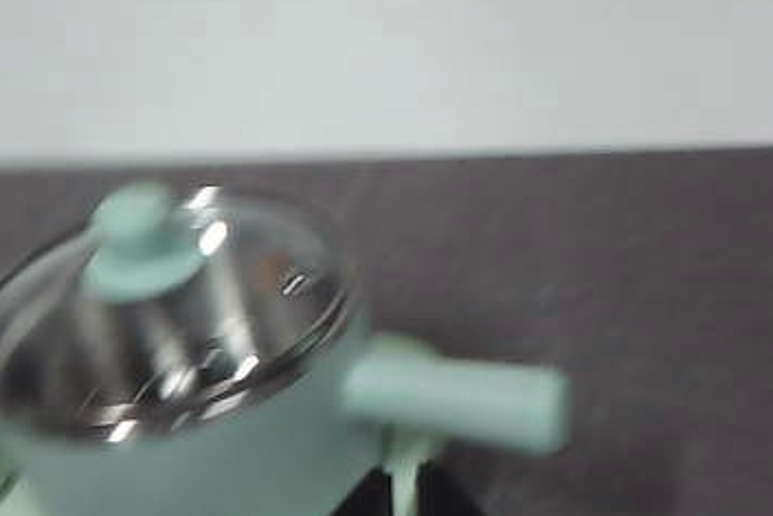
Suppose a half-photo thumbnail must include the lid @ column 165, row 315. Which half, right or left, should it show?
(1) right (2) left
2

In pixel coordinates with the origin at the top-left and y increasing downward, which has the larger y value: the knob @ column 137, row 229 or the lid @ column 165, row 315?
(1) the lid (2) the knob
1

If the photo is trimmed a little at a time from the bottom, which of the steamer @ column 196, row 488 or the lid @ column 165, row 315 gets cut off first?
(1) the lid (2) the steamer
2

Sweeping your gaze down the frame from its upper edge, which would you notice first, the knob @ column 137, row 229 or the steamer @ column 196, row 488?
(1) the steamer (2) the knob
2

